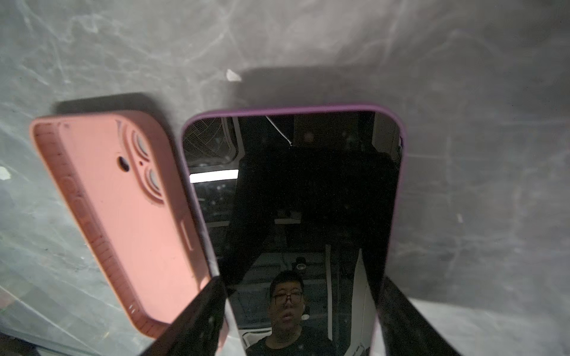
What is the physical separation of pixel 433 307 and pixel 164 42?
0.156 meters

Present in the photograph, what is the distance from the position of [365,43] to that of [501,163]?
5.8cm

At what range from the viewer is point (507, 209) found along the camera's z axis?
2.78 inches

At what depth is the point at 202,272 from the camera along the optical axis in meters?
0.109

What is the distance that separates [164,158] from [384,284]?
0.106m

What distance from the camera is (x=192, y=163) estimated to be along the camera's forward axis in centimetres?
8.6

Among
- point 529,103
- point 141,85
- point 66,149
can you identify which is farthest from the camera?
point 66,149

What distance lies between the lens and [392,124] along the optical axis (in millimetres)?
68

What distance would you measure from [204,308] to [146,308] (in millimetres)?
119

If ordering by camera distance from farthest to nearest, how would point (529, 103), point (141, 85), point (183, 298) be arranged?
1. point (183, 298)
2. point (141, 85)
3. point (529, 103)

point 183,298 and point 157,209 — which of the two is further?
point 183,298

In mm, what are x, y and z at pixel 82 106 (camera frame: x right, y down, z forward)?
(-101, -29, 93)

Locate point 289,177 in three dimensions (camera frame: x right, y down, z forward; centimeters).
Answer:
(-0.3, 0.2, 8.0)

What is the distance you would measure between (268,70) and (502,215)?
97mm

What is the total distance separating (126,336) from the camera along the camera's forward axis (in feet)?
0.575

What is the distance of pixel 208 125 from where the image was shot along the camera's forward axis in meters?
0.079

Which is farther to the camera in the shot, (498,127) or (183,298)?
(183,298)

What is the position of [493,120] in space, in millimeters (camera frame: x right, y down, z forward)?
(61, -15, 62)

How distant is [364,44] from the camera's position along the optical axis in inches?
2.43

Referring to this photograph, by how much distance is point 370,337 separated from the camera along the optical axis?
100 millimetres

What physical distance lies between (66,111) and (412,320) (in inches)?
6.68

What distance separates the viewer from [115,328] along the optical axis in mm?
173

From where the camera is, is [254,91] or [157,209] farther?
[157,209]
